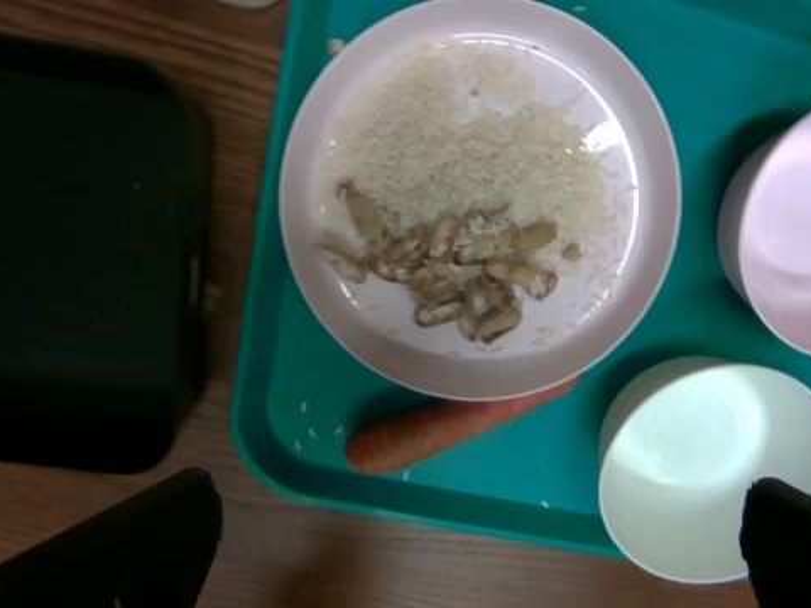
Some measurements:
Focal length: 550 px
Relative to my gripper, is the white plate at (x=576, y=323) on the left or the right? Right
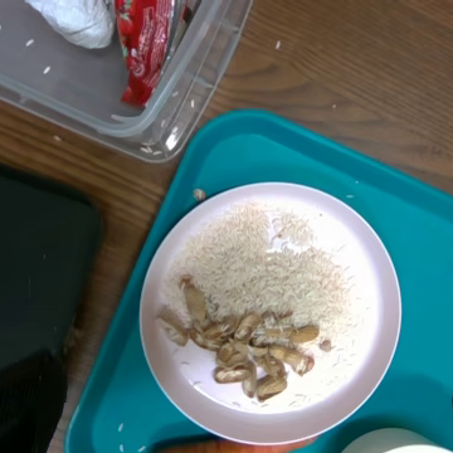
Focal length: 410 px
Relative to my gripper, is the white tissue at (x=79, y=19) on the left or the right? Left
